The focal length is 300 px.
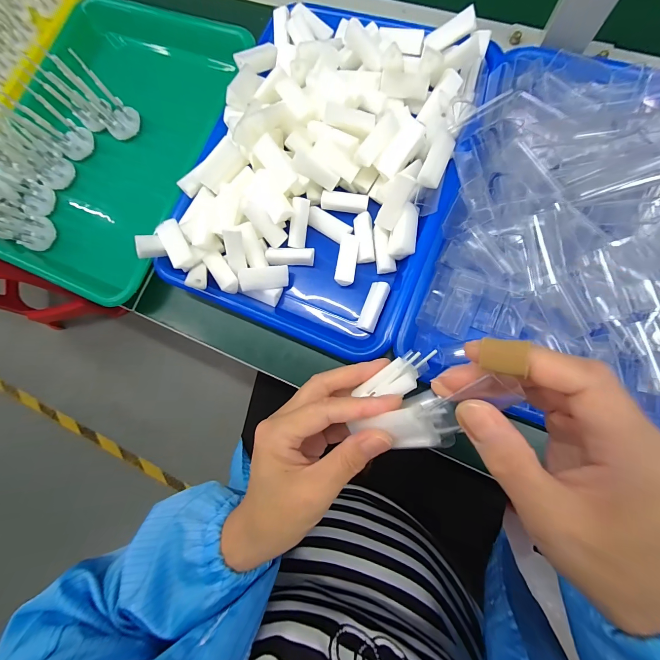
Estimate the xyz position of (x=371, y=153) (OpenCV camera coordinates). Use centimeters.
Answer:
(3.7, -15.7, 26.9)

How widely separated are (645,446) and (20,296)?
1.45 metres

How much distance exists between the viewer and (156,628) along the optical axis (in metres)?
0.21

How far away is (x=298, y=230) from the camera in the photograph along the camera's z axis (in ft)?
0.96

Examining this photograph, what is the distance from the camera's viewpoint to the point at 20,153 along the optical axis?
32.6 cm

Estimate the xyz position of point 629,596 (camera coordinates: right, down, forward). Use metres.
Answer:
(0.130, 0.116, 0.131)

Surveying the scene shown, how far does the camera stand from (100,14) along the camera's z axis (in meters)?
0.38

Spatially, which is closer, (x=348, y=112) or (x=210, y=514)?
(x=210, y=514)

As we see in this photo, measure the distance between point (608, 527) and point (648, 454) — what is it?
0.117 feet

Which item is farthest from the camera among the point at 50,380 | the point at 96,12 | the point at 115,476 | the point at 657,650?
the point at 50,380

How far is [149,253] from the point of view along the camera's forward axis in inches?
11.53

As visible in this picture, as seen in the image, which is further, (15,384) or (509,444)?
(15,384)

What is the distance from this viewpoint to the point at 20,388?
3.465 feet

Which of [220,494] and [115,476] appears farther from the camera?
[115,476]

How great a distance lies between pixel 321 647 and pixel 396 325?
22.7cm

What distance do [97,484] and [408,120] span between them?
1248 millimetres

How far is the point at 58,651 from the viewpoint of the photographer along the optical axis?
19.3 centimetres

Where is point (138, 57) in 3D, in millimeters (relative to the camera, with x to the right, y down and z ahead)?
(-266, -380, 420)

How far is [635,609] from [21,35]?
76.0 cm

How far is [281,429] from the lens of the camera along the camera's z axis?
0.20m

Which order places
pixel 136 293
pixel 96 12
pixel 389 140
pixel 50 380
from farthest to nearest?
pixel 50 380, pixel 96 12, pixel 136 293, pixel 389 140

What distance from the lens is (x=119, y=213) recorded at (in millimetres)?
417

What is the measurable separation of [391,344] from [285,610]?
20.9cm
